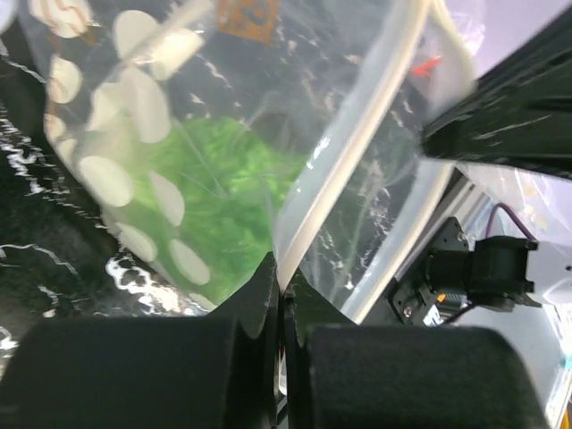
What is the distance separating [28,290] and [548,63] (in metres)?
0.33

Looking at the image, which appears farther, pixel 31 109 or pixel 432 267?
pixel 432 267

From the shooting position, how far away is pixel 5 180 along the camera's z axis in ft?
0.84

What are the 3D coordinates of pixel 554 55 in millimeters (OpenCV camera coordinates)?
(76, -46, 99)

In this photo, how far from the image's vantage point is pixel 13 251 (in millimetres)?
258

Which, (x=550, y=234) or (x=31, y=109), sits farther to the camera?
(x=550, y=234)

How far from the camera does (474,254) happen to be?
0.45 meters

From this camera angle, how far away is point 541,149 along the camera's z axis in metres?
0.11

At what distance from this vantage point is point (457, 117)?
11.6 cm

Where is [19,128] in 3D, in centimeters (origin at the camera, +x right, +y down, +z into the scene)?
(-20.6, -6.9, 26.4)

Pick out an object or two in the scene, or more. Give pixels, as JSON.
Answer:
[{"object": "pale zipper strip", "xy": [344, 170]}]

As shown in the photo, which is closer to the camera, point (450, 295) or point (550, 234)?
point (450, 295)

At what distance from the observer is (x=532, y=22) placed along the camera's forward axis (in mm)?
506

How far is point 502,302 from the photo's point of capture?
410mm

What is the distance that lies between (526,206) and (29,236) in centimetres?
75.1

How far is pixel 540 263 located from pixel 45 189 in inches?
19.37

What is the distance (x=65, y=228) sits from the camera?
0.28 m

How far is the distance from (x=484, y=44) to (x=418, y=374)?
2.221 ft
